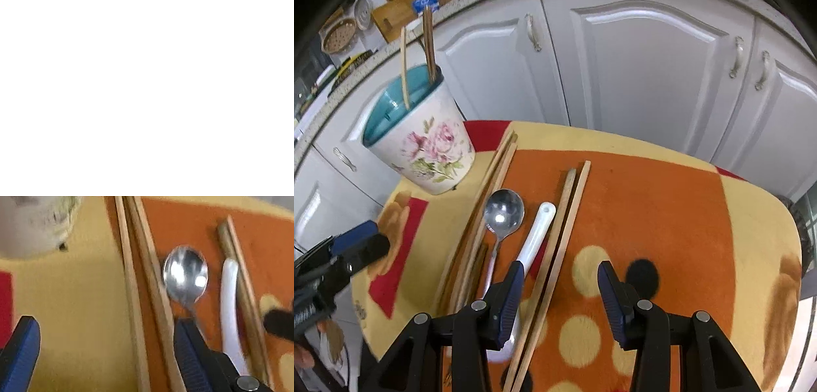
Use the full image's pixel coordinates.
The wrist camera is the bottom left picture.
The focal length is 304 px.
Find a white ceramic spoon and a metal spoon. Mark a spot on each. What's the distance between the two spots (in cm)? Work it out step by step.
White ceramic spoon: at (231, 310), depth ~ 21.5 cm
Metal spoon: at (185, 273), depth ~ 20.9 cm
Offset in the image plane ~ 5.0 cm
Depth offset = 21.5 - 20.9 = 0.6 cm
Distance = sqrt(offset in the image plane**2 + depth offset**2) = sqrt(5.0**2 + 0.6**2) = 5.0 cm
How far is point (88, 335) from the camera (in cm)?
18.9
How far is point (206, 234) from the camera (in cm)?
26.4
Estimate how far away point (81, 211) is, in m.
0.247
